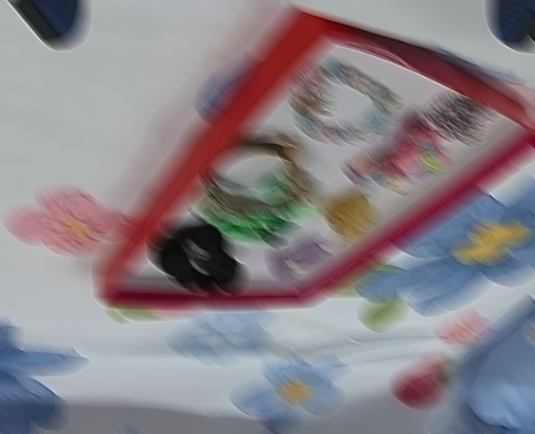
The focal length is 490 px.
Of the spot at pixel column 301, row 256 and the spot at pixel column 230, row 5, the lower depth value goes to the spot at pixel column 230, row 5.
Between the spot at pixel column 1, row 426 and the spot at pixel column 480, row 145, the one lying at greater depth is the spot at pixel column 1, row 426.
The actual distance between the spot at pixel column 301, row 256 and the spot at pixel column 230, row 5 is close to 256 millimeters.
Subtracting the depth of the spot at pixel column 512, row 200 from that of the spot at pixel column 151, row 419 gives 140 millimeters.
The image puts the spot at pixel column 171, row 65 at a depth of 207 millimeters.
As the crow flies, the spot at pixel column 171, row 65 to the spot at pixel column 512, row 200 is 340 millimeters.
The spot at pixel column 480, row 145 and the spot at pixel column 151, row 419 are 477 millimeters apart.
